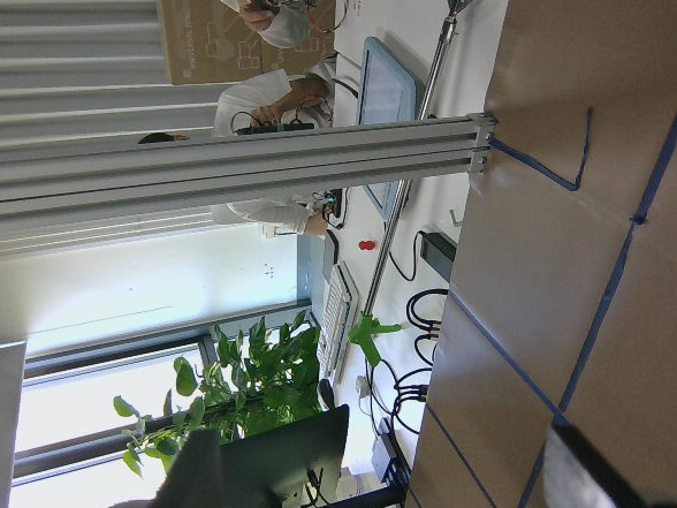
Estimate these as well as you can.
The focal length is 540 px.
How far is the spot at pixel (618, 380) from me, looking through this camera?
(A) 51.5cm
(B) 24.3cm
(A)
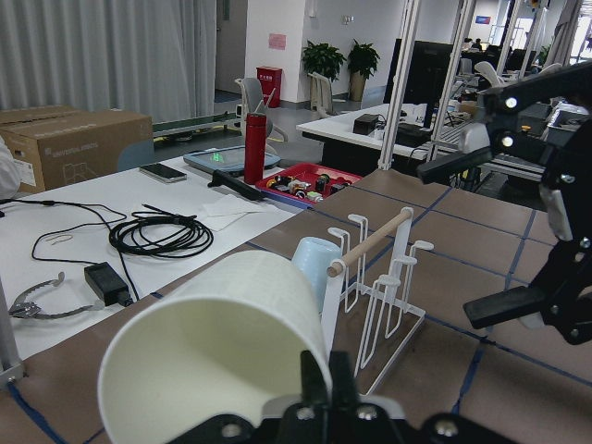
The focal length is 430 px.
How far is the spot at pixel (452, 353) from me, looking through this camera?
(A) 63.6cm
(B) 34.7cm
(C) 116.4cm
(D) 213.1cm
(A)
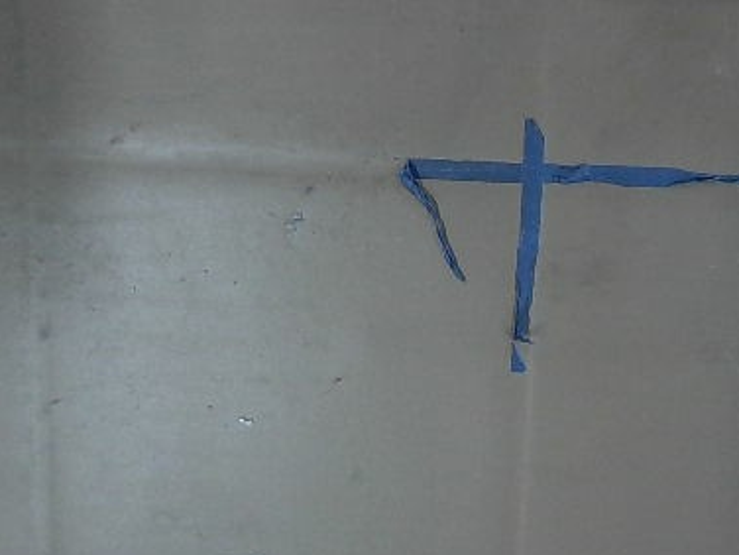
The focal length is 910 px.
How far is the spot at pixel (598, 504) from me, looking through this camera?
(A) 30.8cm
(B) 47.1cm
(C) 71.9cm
(B)
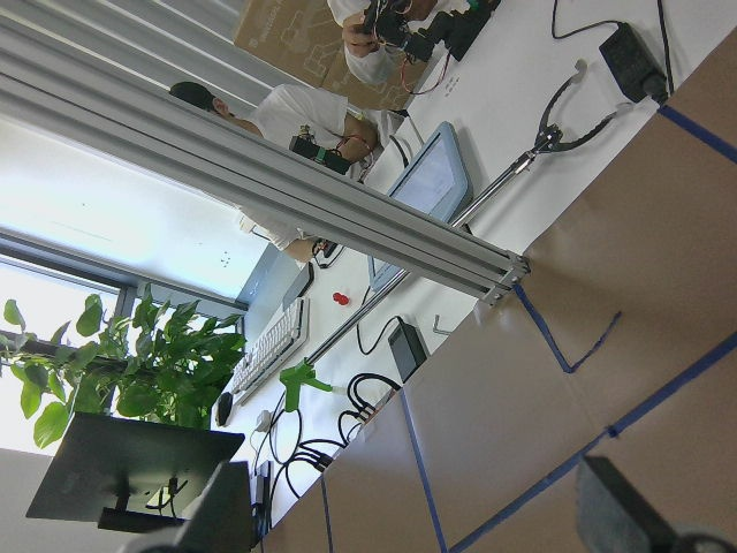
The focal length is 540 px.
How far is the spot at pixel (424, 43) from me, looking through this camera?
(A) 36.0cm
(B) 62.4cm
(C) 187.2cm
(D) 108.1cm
(D)
